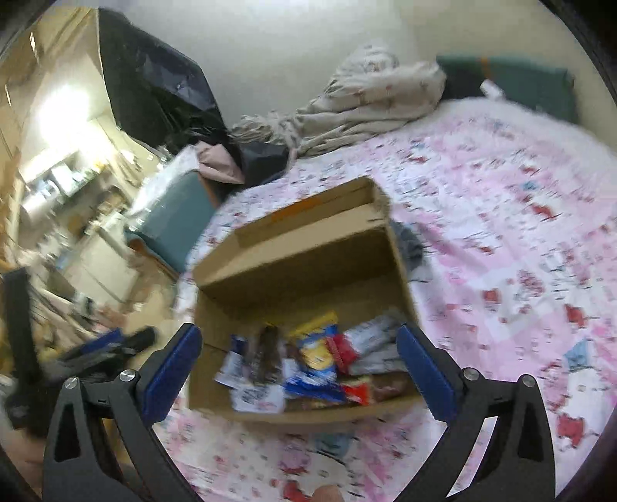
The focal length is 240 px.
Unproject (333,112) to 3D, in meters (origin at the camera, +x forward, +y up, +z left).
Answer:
(0.860, 0.607, -0.147)

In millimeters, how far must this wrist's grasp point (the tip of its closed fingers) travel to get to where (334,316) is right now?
185

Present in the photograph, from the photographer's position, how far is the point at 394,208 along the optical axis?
437 mm

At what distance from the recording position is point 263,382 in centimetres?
28.6

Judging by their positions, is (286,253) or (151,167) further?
(151,167)

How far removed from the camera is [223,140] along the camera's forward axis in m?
1.038

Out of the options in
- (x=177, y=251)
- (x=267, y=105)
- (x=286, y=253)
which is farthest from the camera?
(x=267, y=105)

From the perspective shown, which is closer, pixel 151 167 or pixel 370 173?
pixel 370 173

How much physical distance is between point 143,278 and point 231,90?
2.170 m

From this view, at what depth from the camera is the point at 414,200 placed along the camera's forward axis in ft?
1.424

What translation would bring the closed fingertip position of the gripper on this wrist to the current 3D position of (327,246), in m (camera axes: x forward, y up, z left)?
(0.141, 0.049, -0.032)

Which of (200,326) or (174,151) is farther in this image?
(174,151)

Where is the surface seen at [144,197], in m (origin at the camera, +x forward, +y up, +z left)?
(0.906, 0.277, 0.715)

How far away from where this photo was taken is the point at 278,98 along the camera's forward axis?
1.340 metres

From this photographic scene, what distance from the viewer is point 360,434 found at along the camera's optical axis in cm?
21.7

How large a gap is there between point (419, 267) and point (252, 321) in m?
0.283

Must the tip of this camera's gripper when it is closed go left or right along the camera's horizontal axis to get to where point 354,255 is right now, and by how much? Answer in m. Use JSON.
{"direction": "right", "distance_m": 0.067}

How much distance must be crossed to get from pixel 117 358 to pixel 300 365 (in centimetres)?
21.6

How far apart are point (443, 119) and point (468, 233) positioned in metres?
0.657

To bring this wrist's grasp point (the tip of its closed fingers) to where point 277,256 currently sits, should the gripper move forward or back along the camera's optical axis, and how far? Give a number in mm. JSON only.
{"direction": "forward", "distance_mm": 168}

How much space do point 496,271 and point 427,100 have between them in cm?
87.2

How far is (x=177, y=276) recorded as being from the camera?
640 mm

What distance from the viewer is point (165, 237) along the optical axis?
614mm

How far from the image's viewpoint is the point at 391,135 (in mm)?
744

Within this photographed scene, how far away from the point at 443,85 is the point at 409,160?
26.22 inches

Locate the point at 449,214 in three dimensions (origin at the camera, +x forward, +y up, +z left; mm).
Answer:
(360, 76, -270)

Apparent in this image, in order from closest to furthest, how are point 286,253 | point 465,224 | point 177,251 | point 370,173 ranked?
point 286,253, point 465,224, point 370,173, point 177,251
